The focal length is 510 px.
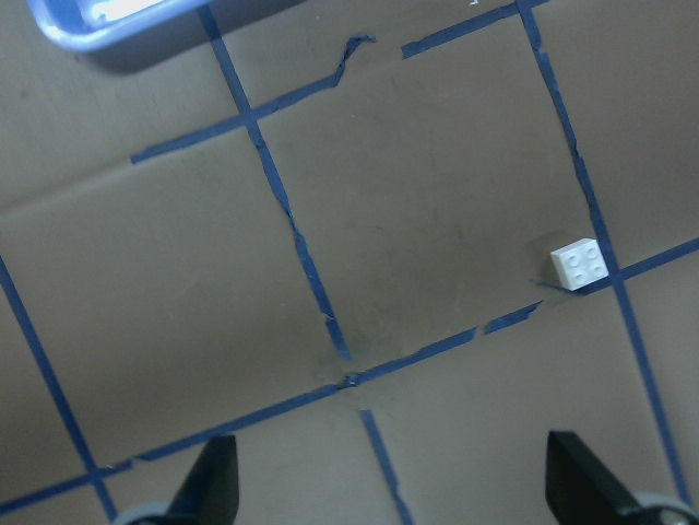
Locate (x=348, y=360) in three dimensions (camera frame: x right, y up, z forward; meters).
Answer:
(-0.002, -0.084, 0.435)

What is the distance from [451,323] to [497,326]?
0.129 feet

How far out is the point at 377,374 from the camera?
0.437m

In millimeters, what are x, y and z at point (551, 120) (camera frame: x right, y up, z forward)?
(164, 117, 418)

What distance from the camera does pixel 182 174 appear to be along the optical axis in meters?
0.418

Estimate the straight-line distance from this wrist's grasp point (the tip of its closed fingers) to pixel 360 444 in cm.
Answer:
30.0

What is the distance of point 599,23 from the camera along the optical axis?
1.347 ft

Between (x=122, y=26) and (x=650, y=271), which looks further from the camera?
(x=650, y=271)

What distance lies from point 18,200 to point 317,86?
0.264 meters

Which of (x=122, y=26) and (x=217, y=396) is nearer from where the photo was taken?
(x=122, y=26)

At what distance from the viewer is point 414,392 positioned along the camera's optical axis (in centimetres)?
43.9

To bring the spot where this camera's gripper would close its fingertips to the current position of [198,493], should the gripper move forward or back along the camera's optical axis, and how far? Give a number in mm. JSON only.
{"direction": "back", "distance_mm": 46}

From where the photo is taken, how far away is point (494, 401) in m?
0.441

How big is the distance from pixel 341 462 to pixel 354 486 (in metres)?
0.025

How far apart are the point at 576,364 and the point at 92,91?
46.4 cm

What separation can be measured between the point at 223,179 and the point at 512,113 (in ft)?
0.800

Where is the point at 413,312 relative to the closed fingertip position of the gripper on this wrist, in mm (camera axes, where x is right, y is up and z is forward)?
(41, 15, 272)

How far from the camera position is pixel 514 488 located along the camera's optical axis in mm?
450

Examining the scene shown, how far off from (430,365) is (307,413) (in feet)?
0.375

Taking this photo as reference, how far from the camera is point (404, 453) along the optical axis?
44.4 centimetres

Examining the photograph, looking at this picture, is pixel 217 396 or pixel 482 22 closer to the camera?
pixel 482 22

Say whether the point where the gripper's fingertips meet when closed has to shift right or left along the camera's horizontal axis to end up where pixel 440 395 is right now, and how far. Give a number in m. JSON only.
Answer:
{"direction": "right", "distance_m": 0.065}

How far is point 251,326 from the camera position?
0.431 m

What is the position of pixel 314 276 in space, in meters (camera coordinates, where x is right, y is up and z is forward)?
(-0.032, -0.011, 0.428)

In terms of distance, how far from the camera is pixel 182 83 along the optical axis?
1.347ft
